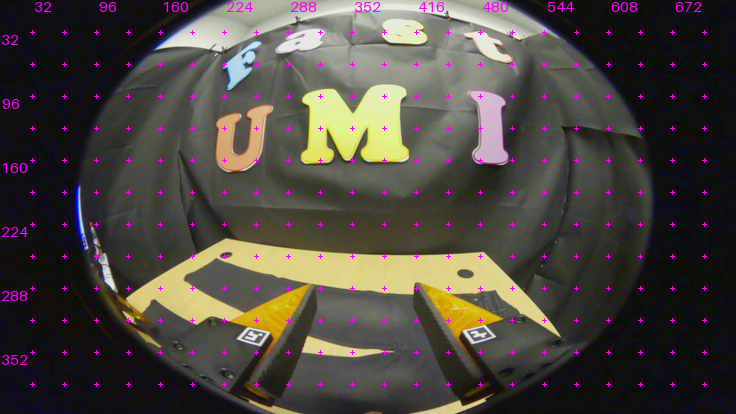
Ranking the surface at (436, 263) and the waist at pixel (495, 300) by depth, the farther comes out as the surface at (436, 263).
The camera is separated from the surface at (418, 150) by 0.58 m.
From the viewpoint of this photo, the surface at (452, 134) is 0.55 m away.
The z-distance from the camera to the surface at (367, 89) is 0.56 m.
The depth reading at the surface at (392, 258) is 0.67 m.
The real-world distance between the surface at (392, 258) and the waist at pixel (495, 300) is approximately 0.39 m.
